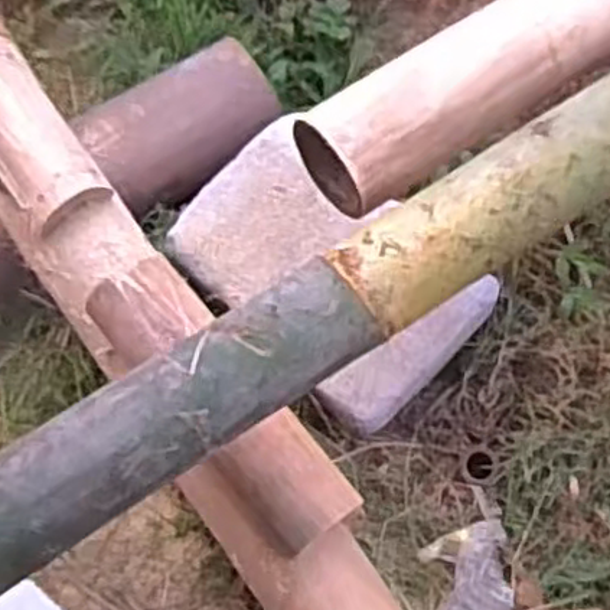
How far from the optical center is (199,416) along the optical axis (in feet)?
1.753

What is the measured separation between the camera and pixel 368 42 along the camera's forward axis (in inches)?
37.49

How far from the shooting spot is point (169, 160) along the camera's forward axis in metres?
0.874

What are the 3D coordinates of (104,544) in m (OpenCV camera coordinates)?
(-0.165, 0.199, 0.772)

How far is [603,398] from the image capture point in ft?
2.658

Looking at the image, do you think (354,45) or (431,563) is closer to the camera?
(431,563)

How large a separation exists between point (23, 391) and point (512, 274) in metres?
0.440

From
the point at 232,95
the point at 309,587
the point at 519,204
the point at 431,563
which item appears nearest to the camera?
the point at 519,204

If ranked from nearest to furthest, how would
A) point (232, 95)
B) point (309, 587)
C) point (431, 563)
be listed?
point (309, 587)
point (431, 563)
point (232, 95)

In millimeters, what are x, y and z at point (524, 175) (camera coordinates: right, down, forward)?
(135, -78, 581)

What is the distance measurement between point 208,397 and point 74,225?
281mm

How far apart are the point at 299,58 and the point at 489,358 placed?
36.2cm

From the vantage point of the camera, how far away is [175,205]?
883mm

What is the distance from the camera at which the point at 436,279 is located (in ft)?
1.858

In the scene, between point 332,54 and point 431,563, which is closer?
point 431,563

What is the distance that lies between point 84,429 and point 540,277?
0.471m

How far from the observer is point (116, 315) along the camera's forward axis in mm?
676

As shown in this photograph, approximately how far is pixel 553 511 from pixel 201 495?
30.6 centimetres

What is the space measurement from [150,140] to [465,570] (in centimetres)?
46.4

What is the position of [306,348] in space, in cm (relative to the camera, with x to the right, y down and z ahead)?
(0.1, 2.6, 54.8)

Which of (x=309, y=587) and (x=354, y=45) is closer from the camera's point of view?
(x=309, y=587)

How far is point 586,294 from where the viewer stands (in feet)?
2.724

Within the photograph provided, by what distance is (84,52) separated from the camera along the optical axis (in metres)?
1.010
